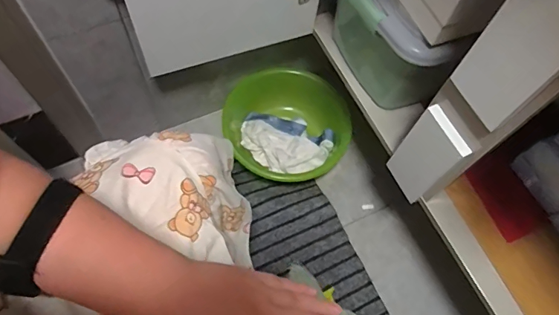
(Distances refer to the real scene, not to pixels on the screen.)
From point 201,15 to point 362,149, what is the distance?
494mm

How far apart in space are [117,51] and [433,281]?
78.6 cm

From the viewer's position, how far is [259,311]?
35.3 cm

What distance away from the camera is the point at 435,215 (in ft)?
2.343

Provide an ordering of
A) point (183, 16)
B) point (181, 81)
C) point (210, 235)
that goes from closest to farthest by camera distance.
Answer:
1. point (210, 235)
2. point (183, 16)
3. point (181, 81)

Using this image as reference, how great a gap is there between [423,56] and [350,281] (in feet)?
1.722

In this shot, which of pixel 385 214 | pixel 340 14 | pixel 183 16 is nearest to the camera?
pixel 183 16

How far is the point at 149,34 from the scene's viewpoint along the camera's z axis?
0.712 m

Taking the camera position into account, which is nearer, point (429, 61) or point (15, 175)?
point (15, 175)

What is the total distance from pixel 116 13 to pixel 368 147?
1.980ft

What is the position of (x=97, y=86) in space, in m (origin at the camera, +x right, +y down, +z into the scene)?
(-0.343, -0.134, 0.813)

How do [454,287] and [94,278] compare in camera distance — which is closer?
[94,278]

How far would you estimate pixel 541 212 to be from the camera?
70.2cm

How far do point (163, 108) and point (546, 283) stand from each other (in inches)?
30.76

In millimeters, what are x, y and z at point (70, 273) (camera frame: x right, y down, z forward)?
(-147, 82, 302)

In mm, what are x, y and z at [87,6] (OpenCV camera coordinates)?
(-291, -229, 652)

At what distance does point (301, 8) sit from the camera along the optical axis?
776 mm

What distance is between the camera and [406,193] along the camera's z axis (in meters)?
0.701

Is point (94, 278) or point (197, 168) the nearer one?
point (94, 278)

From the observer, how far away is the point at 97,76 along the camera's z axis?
793 millimetres

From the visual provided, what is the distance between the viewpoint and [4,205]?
278 mm

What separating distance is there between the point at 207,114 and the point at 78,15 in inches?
16.17

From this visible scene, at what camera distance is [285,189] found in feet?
3.231
